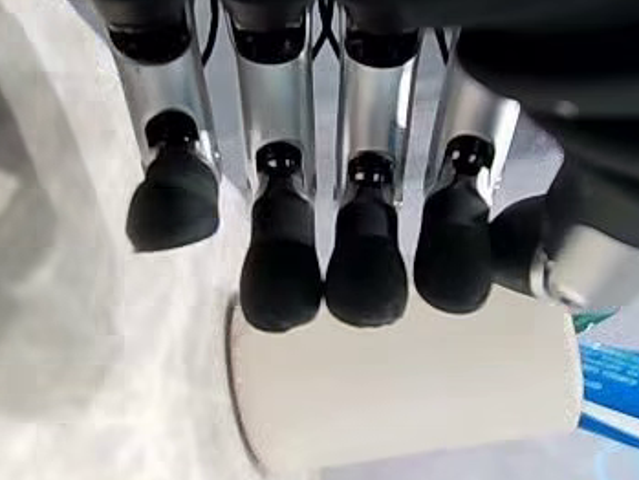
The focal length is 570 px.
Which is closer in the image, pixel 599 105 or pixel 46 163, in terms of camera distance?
pixel 599 105

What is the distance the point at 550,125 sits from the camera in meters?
0.07

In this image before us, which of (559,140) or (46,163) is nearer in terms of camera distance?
(559,140)

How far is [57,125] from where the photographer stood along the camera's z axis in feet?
0.48

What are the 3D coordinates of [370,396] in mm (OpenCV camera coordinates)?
(22, 69, 248)

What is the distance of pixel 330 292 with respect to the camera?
0.417 feet

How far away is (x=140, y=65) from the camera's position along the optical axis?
11.0 centimetres

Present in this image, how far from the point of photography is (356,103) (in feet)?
0.42

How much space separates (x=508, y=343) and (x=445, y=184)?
133 millimetres

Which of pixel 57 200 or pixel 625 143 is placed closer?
pixel 625 143

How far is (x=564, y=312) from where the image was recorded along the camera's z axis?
0.784ft

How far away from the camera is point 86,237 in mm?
151

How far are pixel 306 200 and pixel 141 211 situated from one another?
41mm

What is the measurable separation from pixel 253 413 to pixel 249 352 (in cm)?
2.7

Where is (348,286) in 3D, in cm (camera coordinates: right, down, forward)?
(0.6, 1.0, 12.4)

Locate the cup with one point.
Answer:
[403,391]

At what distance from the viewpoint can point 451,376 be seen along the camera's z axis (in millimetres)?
243

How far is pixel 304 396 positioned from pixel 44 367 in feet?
0.49
